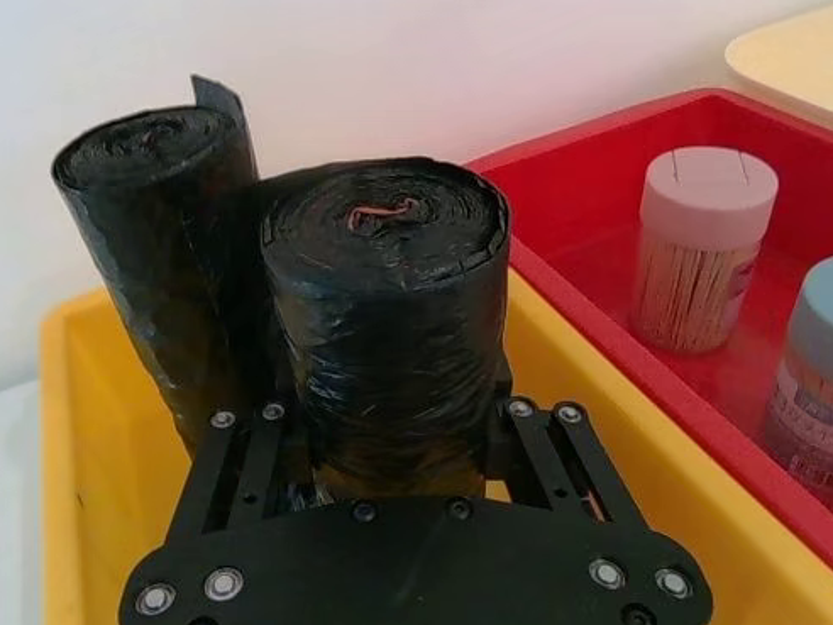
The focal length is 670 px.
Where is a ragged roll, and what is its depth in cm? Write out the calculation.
Position in the image: (383, 253)
Edge pixels: (281, 326), (502, 326)
Apparent span = 502 - 281 = 221 px
Actual span: about 4.6 cm
Depth = focal length * actual span / apparent span = 670 * 4.6 / 221 = 13.9 cm
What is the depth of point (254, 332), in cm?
17.3
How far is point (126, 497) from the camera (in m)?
0.28
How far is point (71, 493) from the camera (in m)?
0.22
